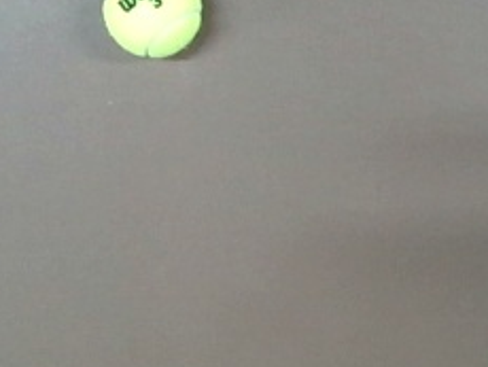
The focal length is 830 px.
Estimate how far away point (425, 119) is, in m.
0.63
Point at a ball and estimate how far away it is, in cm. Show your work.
Location: (153, 5)
Edge pixels: (105, 8), (200, 8)
Span in pixels = 200 - 105 = 95 px
Actual span ≈ 6.5 cm
Depth = focal length * actual span / span in pixels = 830 * 6.5 / 95 = 56.8 cm
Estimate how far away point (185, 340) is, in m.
0.64
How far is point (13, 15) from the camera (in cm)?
61.5
